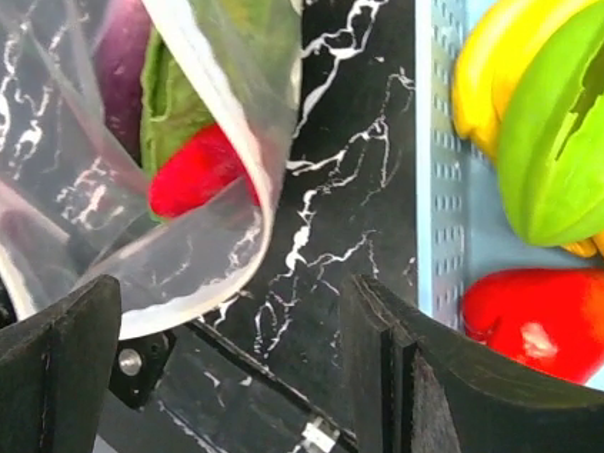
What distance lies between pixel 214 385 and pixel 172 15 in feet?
0.994

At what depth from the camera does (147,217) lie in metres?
0.407

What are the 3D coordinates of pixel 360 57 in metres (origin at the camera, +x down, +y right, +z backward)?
(-0.101, 0.035, -0.338)

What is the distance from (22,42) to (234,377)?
1.073 feet

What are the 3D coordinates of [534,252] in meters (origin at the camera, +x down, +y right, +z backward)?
(0.013, 0.119, -0.298)

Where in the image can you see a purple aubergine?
[124,46]

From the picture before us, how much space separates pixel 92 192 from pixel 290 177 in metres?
0.170

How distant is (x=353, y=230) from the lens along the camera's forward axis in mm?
345

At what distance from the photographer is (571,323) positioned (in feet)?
0.843

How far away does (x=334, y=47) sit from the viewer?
34.4 cm

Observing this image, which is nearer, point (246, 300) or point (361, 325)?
point (361, 325)

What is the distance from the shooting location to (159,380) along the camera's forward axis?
1.345 feet

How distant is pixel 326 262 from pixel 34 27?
12.34 inches

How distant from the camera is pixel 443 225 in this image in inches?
10.38

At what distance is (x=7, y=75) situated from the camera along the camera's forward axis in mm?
461

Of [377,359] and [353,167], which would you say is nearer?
[377,359]

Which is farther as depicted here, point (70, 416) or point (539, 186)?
point (539, 186)

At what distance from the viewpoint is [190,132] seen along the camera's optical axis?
26.0cm
